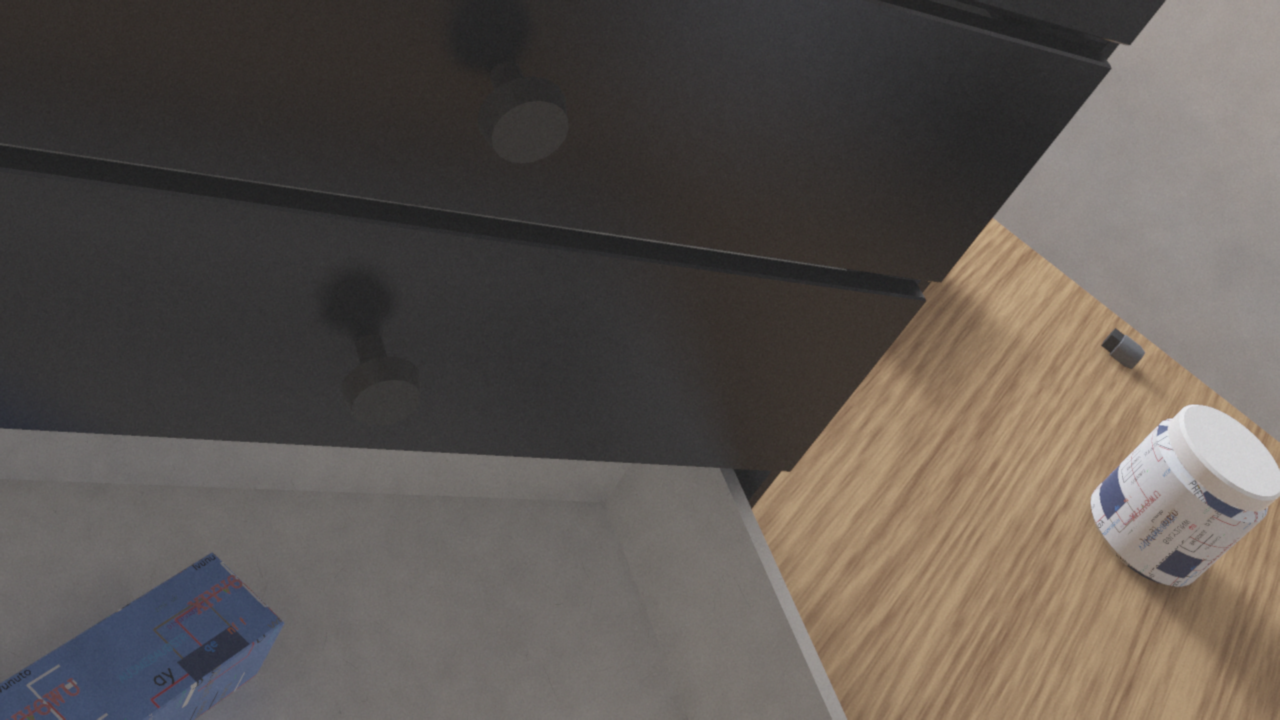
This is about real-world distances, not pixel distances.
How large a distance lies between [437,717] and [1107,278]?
40.93 inches

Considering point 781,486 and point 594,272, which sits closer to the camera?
point 594,272

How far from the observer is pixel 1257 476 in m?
0.990

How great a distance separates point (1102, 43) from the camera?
1.900ft

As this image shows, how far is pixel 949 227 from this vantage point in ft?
2.003

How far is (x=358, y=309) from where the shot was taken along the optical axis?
0.537 metres

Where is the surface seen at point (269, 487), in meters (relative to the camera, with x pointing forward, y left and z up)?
(0.721, 0.172, -0.059)

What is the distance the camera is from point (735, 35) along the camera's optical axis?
49.9cm

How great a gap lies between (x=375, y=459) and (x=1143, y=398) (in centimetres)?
69.5

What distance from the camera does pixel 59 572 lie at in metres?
0.640

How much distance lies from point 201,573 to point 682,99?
0.279 m

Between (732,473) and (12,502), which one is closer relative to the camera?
(12,502)

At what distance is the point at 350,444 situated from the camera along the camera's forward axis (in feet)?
1.939

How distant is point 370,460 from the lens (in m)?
0.730

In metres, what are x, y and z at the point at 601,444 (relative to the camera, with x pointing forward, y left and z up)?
(0.644, 0.016, -0.035)

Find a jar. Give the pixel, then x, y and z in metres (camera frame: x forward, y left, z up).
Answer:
[1185, 495], at (0.981, -0.345, -0.086)

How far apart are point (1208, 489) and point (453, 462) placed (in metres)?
0.501

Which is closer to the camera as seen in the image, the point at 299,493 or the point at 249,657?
the point at 249,657
